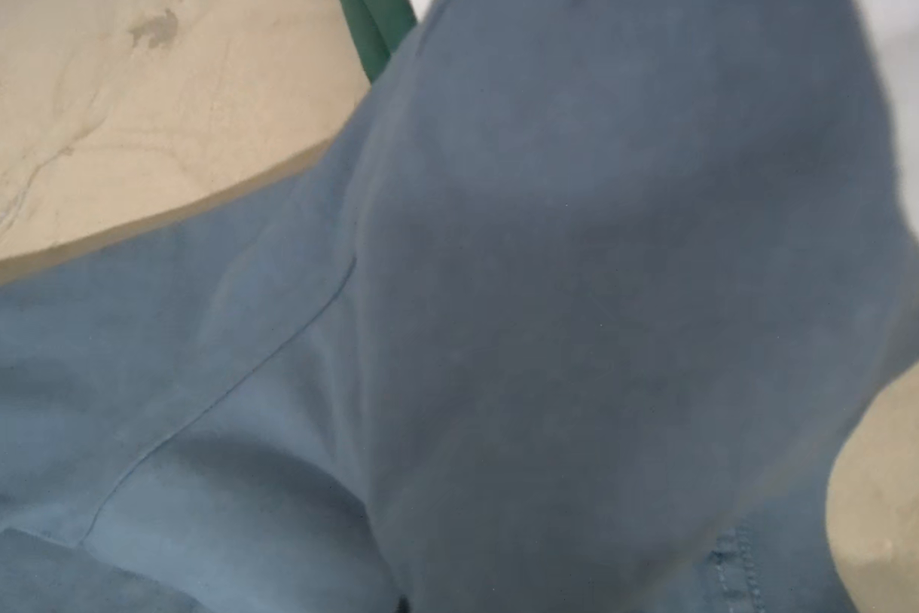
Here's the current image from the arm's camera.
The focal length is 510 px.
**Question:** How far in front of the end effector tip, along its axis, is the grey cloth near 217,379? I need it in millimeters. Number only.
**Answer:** 87

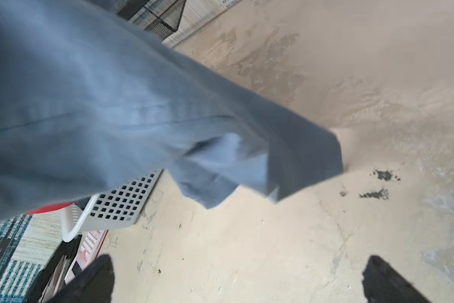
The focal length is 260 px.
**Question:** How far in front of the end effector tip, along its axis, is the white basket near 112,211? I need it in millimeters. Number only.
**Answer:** 286

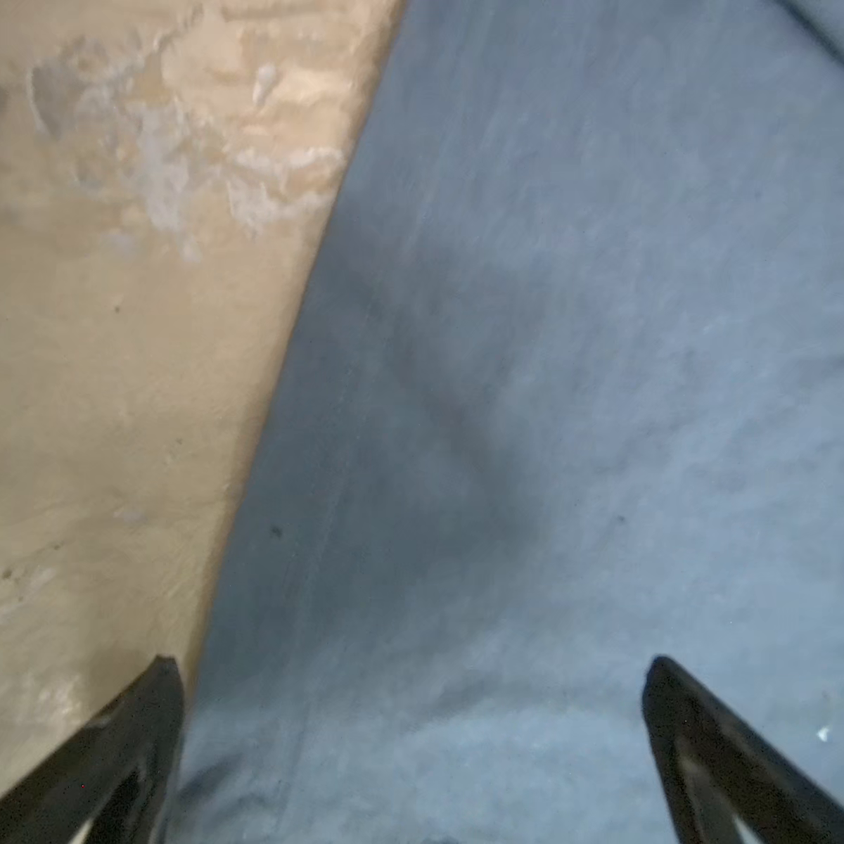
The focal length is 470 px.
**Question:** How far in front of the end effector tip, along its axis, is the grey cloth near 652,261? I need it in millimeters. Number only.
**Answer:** 74

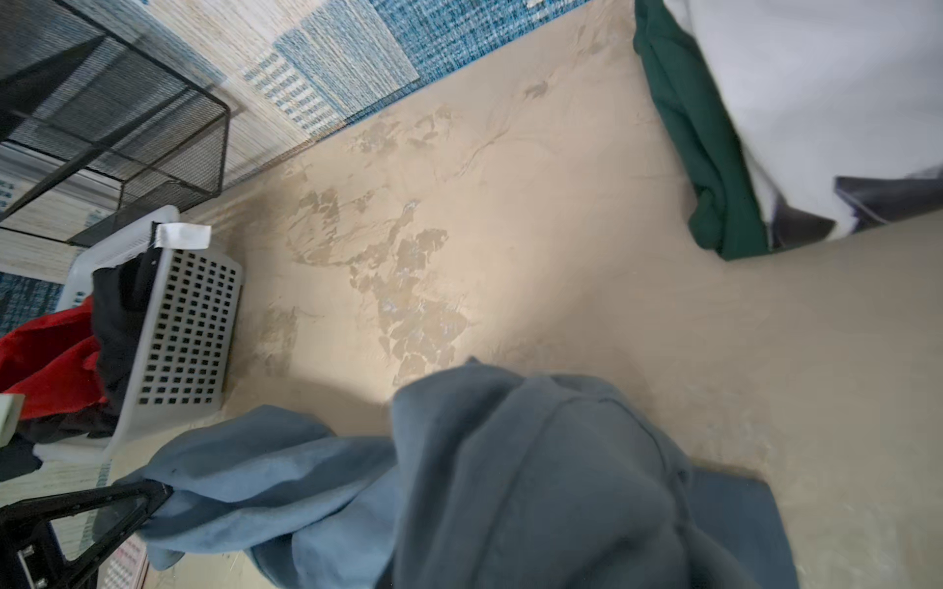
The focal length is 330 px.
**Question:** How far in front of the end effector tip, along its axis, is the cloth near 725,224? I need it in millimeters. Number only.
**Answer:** 128

